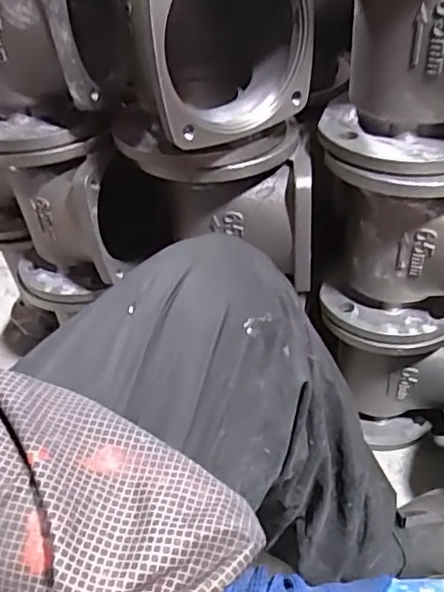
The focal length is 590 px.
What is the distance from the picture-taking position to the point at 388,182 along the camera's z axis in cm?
52.3

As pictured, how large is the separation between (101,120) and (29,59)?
0.077 metres

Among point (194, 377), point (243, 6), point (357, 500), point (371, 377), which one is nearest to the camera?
point (194, 377)

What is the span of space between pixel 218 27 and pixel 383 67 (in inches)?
9.03

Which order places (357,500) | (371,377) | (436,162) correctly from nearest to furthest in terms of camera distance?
(357,500) < (436,162) < (371,377)

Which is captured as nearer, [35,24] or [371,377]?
[35,24]

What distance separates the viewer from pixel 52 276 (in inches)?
30.50

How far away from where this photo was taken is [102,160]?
64.1cm

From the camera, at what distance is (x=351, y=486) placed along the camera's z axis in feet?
1.484

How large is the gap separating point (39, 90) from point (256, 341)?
15.61 inches

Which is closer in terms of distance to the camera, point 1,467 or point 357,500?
point 1,467

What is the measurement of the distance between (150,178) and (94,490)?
0.443 metres

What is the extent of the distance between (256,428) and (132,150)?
338 mm

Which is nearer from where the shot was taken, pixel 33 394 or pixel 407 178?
pixel 33 394

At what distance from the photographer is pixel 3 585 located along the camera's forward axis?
234 millimetres

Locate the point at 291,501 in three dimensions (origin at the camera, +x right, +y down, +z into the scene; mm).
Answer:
(50, 148, 406)

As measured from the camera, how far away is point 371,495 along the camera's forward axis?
0.492m

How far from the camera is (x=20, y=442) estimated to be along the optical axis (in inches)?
9.86

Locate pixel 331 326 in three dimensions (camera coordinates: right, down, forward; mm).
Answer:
(127, 36, 673)

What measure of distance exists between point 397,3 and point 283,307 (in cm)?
31.2

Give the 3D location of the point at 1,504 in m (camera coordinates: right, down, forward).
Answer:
(-0.091, 0.087, 0.242)

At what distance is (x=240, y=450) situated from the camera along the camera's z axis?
1.077 ft

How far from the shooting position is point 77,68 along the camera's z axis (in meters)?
0.570
